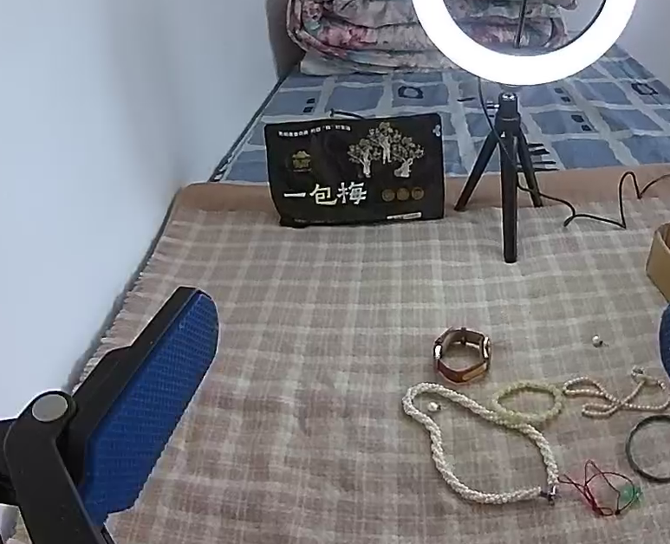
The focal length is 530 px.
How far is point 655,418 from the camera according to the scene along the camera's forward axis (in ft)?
1.351

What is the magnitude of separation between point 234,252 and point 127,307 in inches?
6.48

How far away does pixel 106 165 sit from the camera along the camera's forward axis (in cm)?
61.7

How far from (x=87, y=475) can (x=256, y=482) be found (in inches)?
15.31

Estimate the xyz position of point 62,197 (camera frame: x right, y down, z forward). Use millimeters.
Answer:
(-304, -63, 535)

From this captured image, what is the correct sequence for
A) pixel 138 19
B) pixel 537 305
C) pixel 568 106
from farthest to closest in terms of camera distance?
pixel 568 106
pixel 138 19
pixel 537 305

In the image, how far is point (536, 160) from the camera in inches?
33.72

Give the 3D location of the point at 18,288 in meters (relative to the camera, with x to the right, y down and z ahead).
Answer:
(-0.317, 0.036, 0.468)

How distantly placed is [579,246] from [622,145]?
0.365 meters

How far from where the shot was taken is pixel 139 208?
2.308ft

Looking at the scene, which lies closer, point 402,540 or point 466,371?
point 402,540

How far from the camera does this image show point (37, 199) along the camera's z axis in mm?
491

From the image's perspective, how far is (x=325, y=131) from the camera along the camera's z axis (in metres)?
0.676

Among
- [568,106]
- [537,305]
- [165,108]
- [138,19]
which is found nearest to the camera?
[537,305]

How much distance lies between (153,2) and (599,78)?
1.071 m

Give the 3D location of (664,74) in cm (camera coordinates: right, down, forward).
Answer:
(122.5, -69.5, 161.4)

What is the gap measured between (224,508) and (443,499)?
178 millimetres

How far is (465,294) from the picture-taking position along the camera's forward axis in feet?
1.951

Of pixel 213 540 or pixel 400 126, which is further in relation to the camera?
pixel 400 126

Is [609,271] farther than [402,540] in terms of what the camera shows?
Yes

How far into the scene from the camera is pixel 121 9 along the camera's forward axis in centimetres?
59.7

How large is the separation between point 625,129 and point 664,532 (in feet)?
2.713

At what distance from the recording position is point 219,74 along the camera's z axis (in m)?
0.956
